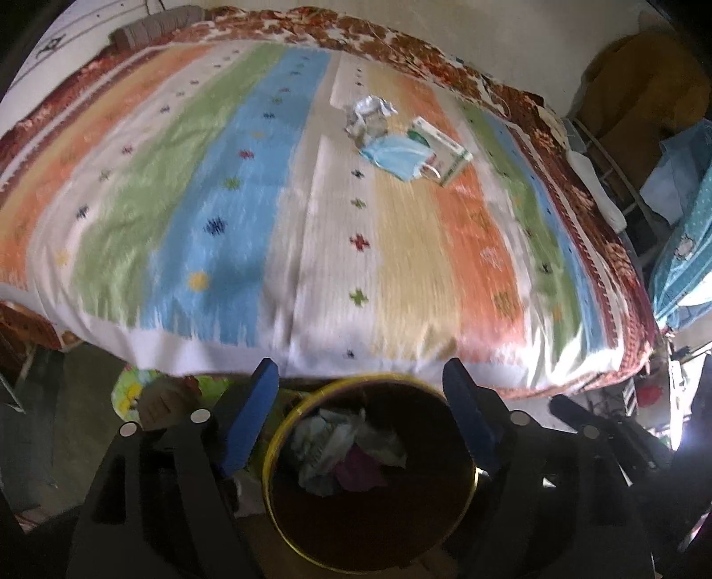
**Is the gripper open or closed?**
Open

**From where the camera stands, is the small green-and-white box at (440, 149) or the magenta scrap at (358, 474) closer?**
The small green-and-white box is in front.

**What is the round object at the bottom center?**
A yellow-rimmed bin

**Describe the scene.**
A bed or similar raised surface is covered with a colorful striped cloth, with a blue face mask, a small green-and-white box and a crumpled wrapper on top. Below it, between the dark gripper fingers, is a round container with a yellow rim holding some crumpled trash. More fabric and clutter can be seen on the right.

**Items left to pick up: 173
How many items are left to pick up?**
173 items

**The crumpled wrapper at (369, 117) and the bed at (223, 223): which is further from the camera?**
Probably the crumpled wrapper.

